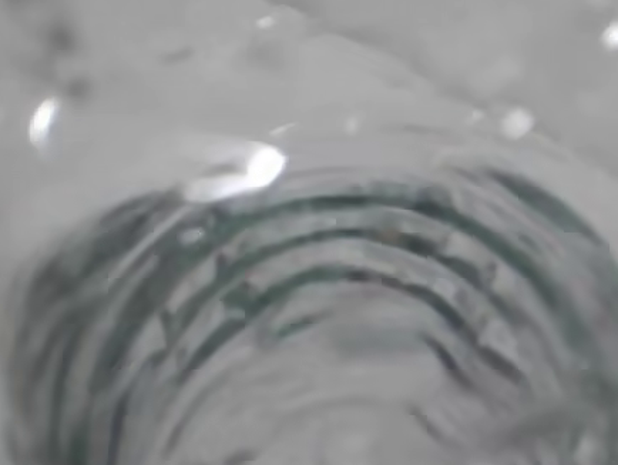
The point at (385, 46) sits 59.8 cm from the camera.
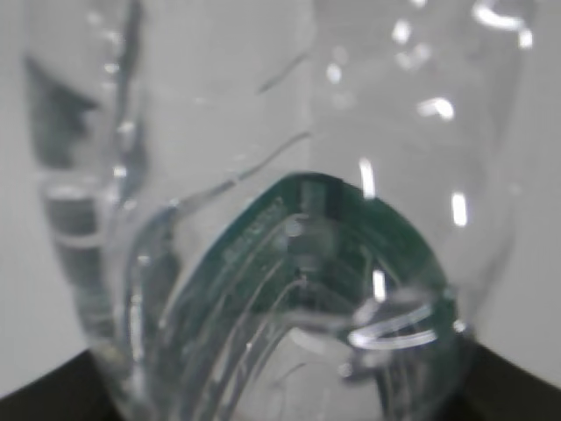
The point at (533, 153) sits 31.5 cm from the camera.
